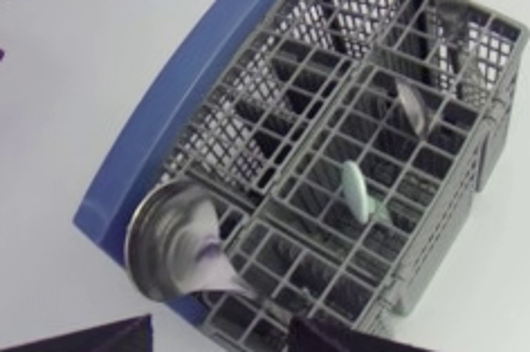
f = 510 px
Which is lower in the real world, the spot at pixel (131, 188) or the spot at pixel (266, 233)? spot at pixel (266, 233)
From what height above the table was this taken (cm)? 33.0
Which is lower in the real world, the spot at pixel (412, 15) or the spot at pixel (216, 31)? spot at pixel (412, 15)
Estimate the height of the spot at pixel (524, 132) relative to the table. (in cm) 0.0
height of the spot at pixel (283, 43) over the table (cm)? 12.0
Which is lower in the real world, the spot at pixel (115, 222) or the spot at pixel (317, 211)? spot at pixel (317, 211)
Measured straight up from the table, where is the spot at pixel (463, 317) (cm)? 0.0
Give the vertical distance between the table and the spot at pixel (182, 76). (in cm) 21.8
